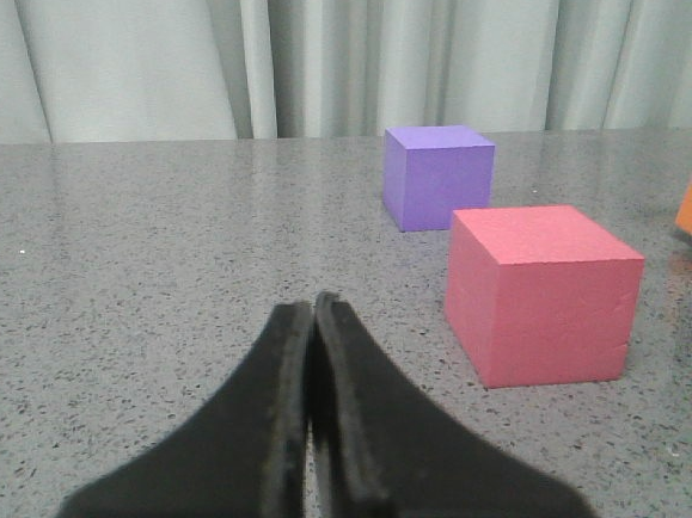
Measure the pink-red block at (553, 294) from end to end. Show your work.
Physical size: about 8.5 cm
Endpoints: (445, 299), (638, 291)
Apparent size = sqrt((638 - 445)^2 + (299 - 291)^2) = 193 px
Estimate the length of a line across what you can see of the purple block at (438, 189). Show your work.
Physical size: about 7.6 cm
Endpoints: (438, 127), (438, 228)
Apparent size = 228 - 127 = 101 px
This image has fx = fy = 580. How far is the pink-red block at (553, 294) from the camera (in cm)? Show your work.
Depth = focal length * physical size / apparent size = 580 * 8.5 / 193 = 25.5 cm
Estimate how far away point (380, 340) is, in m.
0.284
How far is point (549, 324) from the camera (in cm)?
24.1
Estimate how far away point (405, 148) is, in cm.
38.7
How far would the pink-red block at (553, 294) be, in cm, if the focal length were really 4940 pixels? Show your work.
Depth = focal length * physical size / apparent size = 4940 * 8.5 / 193 = 217.6 cm
